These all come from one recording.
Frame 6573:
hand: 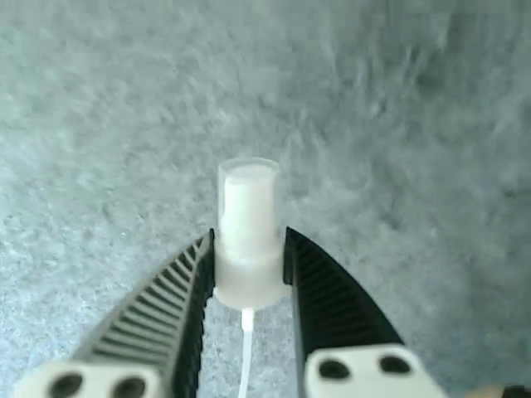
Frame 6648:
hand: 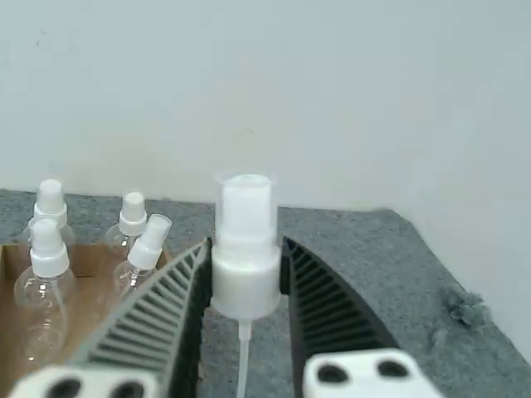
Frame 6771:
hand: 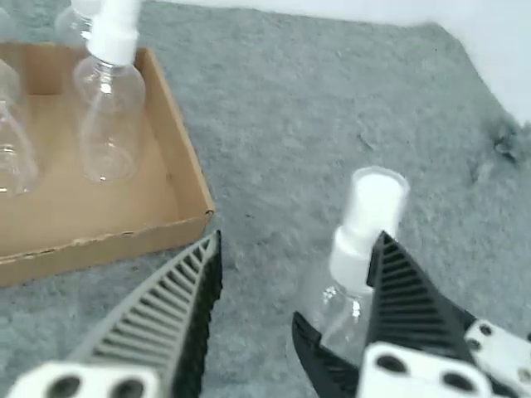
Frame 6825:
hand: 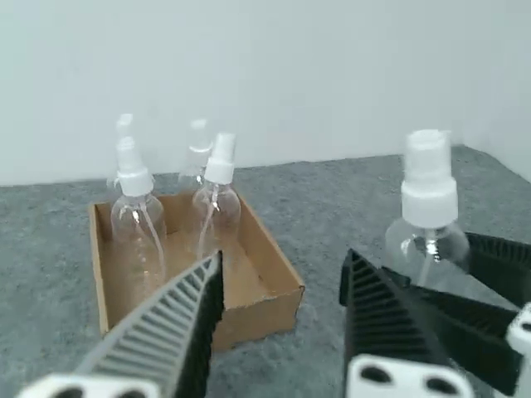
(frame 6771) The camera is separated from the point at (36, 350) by 25.0 centimeters.
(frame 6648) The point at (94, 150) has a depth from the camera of 53.6 centimeters.
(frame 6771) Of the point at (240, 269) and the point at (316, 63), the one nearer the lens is the point at (240, 269).
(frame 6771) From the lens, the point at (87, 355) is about 8.0 centimeters away.
